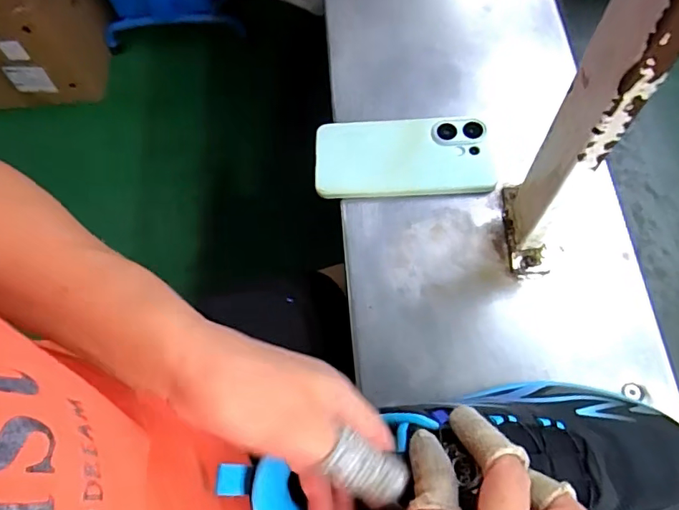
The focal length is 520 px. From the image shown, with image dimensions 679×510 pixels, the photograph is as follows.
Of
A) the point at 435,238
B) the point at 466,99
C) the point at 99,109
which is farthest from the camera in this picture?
the point at 99,109

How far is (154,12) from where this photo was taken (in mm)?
1415

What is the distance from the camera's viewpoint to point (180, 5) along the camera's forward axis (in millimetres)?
1389

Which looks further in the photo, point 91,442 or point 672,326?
point 672,326

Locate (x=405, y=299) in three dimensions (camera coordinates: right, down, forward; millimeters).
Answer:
(55, 37, 429)

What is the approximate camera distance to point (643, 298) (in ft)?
1.379

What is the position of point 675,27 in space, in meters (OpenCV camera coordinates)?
(0.135, -0.091, 0.207)

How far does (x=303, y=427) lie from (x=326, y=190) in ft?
0.927

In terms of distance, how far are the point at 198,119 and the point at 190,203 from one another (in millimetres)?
265

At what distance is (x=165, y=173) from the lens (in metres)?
1.655

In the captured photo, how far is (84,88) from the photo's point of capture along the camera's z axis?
1.396 m

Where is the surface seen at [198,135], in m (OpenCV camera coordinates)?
(-0.445, -0.375, 1.622)

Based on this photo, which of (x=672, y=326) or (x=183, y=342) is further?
(x=672, y=326)

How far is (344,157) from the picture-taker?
0.479 meters

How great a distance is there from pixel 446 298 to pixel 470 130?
6.30 inches

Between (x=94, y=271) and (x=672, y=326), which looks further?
(x=672, y=326)

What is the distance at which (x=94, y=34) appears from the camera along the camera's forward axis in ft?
4.503

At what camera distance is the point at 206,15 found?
4.652 feet

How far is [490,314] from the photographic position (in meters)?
0.419

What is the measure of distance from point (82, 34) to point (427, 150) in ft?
3.847

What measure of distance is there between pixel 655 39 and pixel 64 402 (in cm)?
28.2

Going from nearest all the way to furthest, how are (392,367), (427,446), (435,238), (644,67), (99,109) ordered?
(644,67) → (427,446) → (392,367) → (435,238) → (99,109)

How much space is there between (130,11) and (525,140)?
131.8 centimetres
